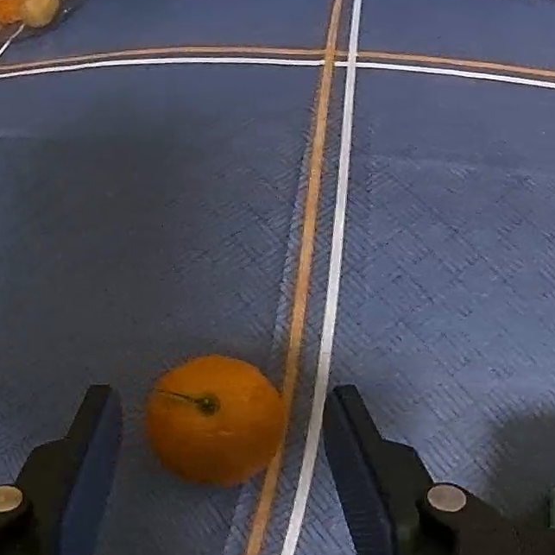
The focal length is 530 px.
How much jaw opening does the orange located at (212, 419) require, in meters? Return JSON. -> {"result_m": 0.036}
